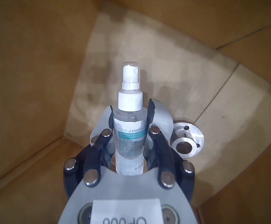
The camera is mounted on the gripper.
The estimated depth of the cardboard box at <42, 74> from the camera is 9.6 cm.
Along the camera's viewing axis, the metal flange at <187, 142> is 12.8 cm out.
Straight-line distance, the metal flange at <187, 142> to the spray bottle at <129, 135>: 8.0 cm.
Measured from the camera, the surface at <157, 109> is 10.4 cm away.
